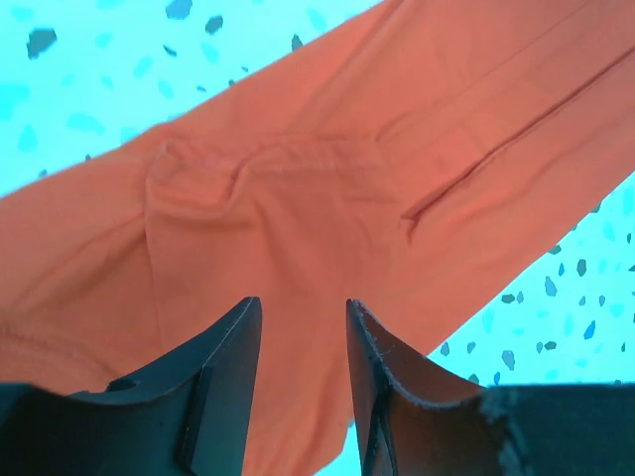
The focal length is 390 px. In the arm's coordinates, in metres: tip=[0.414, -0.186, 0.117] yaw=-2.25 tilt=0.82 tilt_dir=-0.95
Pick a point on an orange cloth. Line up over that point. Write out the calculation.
Orange cloth: at (400, 164)
Where the gripper would land: (262, 269)
Offset right in the image ≈ 0.099 m
Offset up in the image ≈ 0.073 m
Image right, in the arm's axes = (cos(yaw), sin(yaw)) = (cos(-2.25), sin(-2.25)) = (-0.628, -0.778)
Image up, in the arm's axes = (-sin(yaw), cos(yaw)) = (0.778, -0.628)
Move = offset right × image right + offset up × image up = 0.099 × (-0.628, -0.778) + 0.073 × (0.778, -0.628) = (-0.005, -0.123) m
New position = tip + move = (0.414, -0.186) + (-0.005, -0.123) = (0.409, -0.309) m
Length of the move = √((-0.005)² + (-0.123)²) = 0.123 m
Lined up to begin with (within 0.02 m)? 0.123 ≥ 0.02, so no
